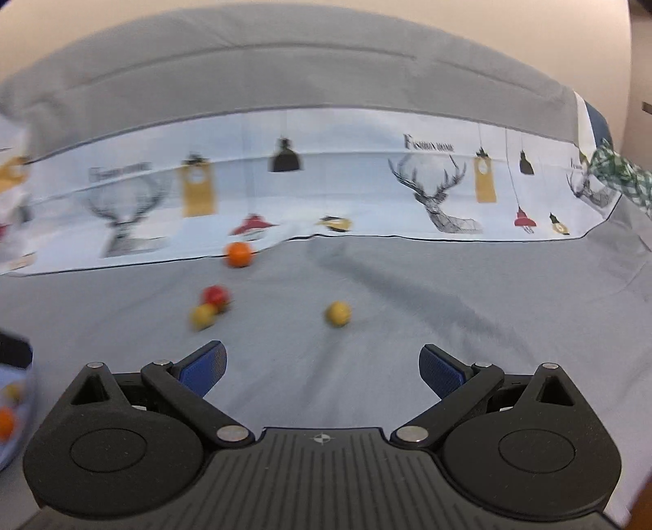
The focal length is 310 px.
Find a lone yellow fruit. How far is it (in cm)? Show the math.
Position in the image: (337, 313)
Edge pixels: (328, 324), (348, 304)
Size in pixels = √((348 - 328)² + (324 - 304)²) = 28 px
Physical size ≈ 3.1 cm
Distance = focal length · physical size / size in pixels = 310 · 3.1 / 28 = 34.3 cm
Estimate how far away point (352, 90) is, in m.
0.480
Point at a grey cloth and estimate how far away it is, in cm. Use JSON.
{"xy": [408, 326], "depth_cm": 32.5}
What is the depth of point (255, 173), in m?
0.508
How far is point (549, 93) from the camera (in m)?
0.567
